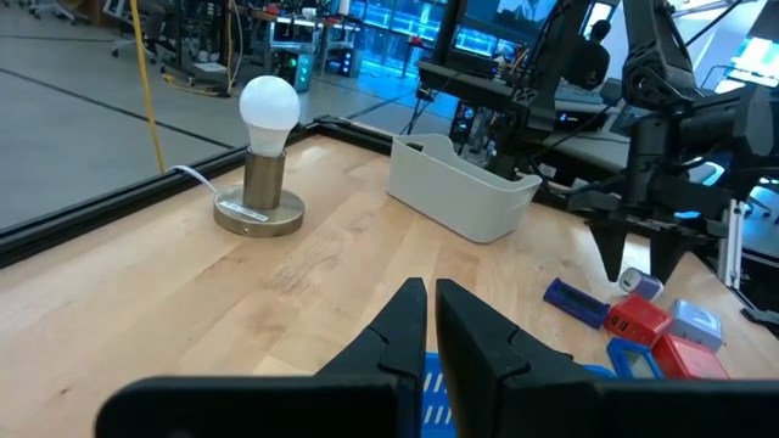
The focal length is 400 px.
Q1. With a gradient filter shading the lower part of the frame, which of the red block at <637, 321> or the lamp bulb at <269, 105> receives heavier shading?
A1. the red block

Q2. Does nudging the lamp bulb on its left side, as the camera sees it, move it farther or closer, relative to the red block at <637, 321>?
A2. closer

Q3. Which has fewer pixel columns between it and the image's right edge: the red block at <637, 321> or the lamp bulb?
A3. the red block

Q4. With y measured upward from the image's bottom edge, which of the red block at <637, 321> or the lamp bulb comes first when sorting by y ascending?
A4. the red block

